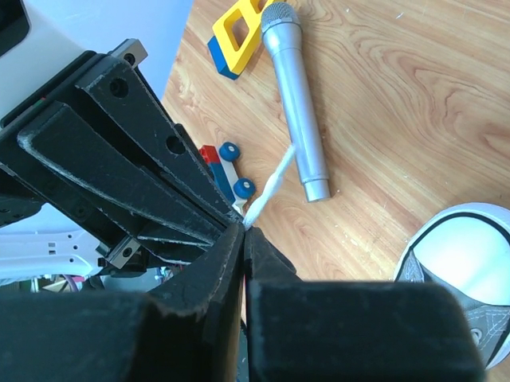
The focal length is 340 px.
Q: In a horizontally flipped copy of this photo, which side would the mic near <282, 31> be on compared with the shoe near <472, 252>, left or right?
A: right
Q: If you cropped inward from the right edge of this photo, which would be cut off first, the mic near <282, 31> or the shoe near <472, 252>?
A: the shoe
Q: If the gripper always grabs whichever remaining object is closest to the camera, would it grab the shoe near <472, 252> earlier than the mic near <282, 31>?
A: yes
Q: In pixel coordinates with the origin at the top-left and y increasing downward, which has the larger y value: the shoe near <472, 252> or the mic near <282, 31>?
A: the shoe
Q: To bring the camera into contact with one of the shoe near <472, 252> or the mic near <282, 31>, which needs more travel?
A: the mic
